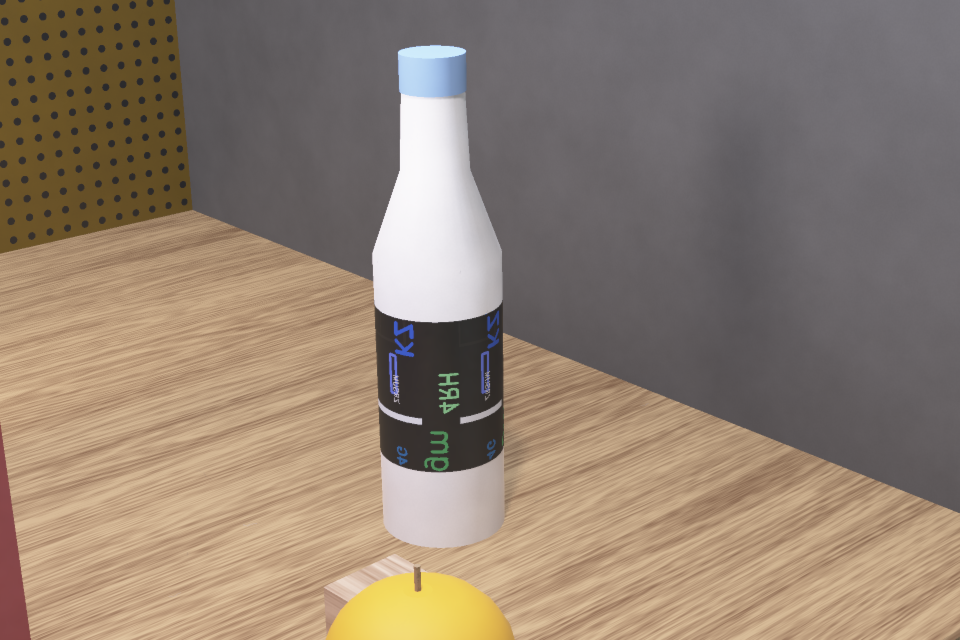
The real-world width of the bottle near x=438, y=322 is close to 6 centimeters.
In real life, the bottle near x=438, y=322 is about 23 centimeters long.
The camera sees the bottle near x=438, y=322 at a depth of 67 centimeters.
